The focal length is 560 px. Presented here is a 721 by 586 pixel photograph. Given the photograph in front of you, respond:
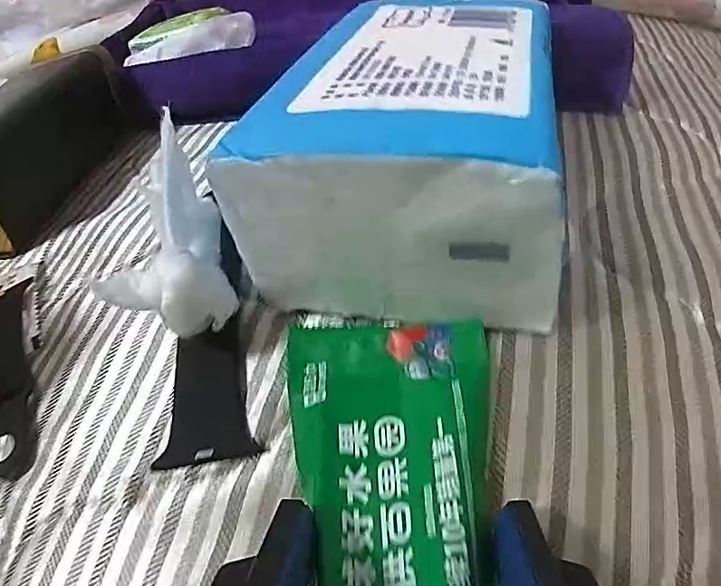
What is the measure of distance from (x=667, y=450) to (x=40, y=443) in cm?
18.6

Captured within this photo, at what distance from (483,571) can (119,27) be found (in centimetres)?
57.4

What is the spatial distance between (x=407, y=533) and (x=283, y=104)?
0.118 metres

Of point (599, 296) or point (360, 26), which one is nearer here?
point (599, 296)

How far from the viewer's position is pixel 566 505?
0.118 metres

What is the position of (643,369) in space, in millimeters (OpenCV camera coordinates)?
(79, 20, 141)

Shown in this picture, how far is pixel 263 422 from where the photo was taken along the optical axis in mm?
149

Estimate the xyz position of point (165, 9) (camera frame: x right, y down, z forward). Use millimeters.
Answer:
(-180, -264, 445)

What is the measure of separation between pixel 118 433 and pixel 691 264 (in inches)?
7.70

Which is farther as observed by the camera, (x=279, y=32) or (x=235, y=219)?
(x=279, y=32)

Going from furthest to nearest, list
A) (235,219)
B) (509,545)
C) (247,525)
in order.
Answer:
(235,219) → (247,525) → (509,545)

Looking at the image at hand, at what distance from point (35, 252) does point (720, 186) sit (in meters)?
0.313

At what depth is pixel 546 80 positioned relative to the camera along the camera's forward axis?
0.151 m

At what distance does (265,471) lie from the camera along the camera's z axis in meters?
0.138

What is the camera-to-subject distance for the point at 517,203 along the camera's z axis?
12.4cm

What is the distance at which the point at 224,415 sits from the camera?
152 mm

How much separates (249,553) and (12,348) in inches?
5.27

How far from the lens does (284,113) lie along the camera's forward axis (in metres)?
0.148

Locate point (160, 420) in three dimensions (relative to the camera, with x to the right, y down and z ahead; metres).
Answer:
(-0.059, 0.036, 0.155)

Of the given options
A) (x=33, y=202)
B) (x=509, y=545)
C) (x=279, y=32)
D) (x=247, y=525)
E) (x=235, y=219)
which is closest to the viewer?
(x=509, y=545)

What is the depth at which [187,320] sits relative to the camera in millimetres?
153

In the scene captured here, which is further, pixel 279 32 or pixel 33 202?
pixel 279 32

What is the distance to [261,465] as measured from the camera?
13.9 centimetres
